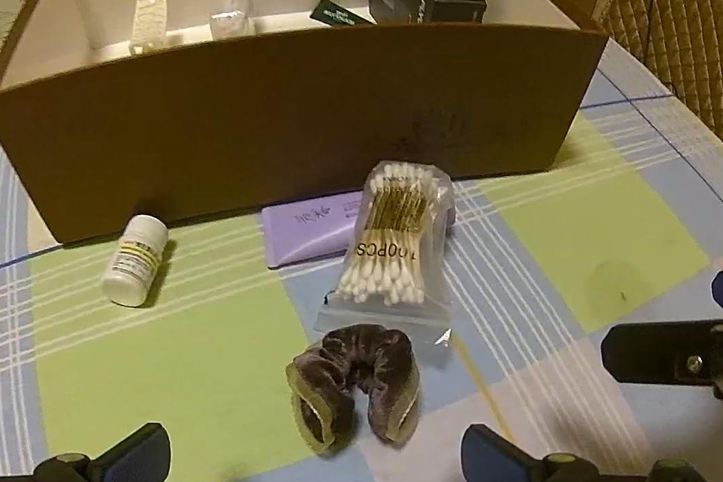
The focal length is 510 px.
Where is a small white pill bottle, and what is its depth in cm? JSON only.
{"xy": [133, 269], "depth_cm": 25.6}
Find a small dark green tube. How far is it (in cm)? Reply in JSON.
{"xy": [340, 12], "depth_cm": 40.6}
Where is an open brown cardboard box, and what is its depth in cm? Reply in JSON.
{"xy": [286, 110], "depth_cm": 24.4}
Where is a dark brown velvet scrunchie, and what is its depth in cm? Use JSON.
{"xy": [353, 379], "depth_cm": 21.9}
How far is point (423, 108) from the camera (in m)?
0.262
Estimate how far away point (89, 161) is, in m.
0.240
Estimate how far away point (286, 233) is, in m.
0.293
